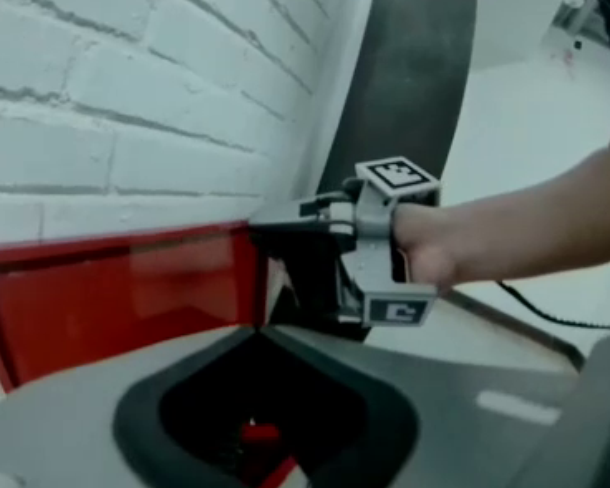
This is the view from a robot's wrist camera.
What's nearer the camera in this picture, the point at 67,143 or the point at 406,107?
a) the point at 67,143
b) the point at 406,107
a
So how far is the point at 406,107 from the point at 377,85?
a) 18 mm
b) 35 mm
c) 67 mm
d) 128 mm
c
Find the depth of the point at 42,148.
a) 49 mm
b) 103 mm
b
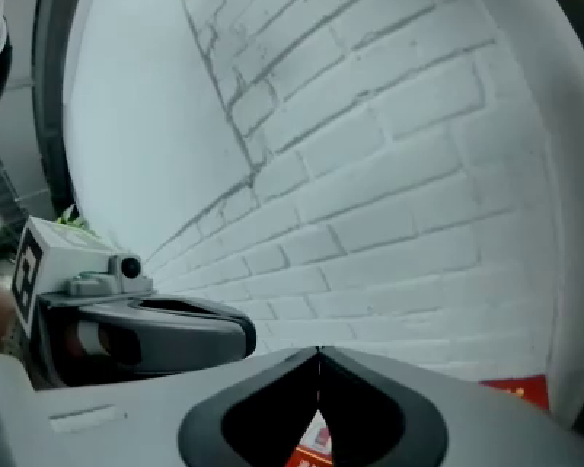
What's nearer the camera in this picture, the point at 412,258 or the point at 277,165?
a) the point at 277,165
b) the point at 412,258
b
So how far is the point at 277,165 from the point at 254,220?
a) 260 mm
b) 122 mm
b
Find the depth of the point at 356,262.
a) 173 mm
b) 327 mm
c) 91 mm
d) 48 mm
b
